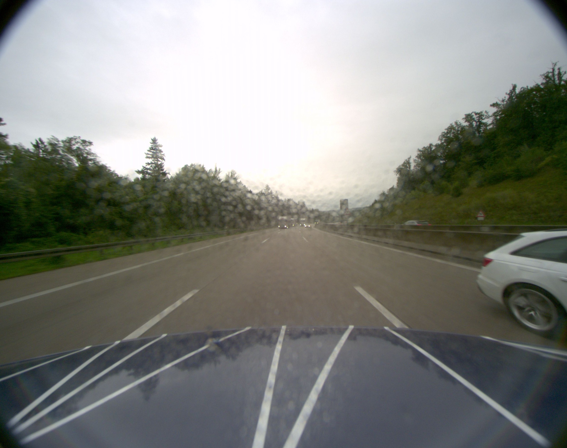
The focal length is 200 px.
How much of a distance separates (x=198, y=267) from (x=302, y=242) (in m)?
10.2

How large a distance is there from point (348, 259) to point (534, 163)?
45.7 metres

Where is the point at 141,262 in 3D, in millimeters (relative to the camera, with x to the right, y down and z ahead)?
(-6921, 1750, 9650)

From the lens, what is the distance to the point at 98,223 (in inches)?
614

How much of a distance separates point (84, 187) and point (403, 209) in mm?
73791

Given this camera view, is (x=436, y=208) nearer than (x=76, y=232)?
No

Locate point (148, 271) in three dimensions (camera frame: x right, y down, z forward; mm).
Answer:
(-5322, 1752, 7781)

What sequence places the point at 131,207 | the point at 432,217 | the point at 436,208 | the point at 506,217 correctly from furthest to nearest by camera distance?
the point at 436,208, the point at 432,217, the point at 506,217, the point at 131,207

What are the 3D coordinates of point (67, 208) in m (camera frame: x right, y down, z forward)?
(-15.29, -1.22, 14.04)

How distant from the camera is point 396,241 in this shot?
489 inches

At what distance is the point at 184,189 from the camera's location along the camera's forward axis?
31.0m

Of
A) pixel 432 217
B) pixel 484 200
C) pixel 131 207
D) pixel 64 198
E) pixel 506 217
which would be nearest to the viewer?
pixel 64 198

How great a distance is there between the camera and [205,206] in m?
36.5

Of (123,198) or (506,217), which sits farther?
(506,217)

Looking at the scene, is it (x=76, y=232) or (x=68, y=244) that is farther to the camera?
(x=76, y=232)

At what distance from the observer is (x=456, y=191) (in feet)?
147

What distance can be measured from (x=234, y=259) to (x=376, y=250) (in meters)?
7.78

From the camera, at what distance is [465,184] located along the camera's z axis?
47503 millimetres

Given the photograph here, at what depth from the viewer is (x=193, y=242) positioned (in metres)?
19.0

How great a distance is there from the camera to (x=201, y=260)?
9.63 meters

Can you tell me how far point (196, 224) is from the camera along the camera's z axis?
3044 centimetres

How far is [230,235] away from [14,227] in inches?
820

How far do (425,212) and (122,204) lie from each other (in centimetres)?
5855
